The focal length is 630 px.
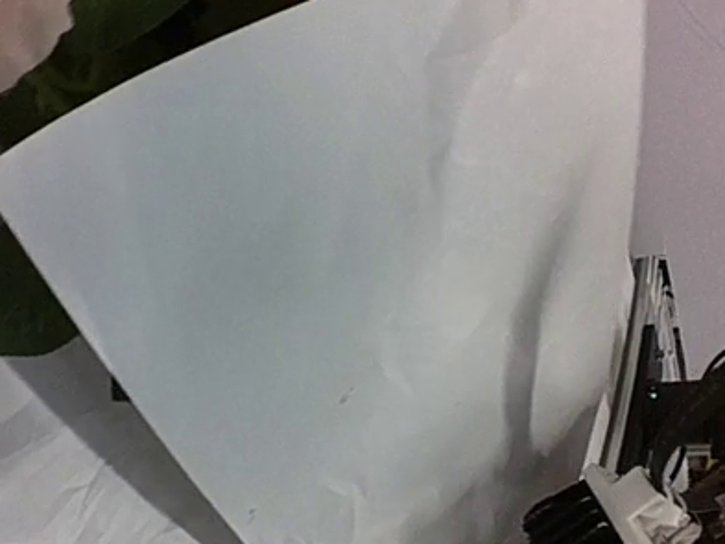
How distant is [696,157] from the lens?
1.872 ft

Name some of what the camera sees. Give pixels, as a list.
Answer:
- cone [351, 248]

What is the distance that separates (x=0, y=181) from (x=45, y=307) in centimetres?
6.4

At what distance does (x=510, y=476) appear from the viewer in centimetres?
18.7

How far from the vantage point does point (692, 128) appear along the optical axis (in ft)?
1.816

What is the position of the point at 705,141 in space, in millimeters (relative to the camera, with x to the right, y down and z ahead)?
(343, -128, 555)

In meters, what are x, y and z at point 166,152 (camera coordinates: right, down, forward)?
(-0.029, -0.018, 0.089)

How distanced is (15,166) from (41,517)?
0.292 feet

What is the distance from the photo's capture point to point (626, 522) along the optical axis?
6.42 inches

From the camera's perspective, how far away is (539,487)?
7.71 inches

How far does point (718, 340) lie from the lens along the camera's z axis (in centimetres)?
68.7

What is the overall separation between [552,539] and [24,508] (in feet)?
0.482

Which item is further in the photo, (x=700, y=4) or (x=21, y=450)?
(x=700, y=4)

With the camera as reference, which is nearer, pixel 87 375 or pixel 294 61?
pixel 294 61

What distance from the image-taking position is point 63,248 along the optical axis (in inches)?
3.30

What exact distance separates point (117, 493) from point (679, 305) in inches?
27.49

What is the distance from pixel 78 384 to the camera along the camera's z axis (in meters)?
0.136

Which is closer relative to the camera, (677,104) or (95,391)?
(95,391)
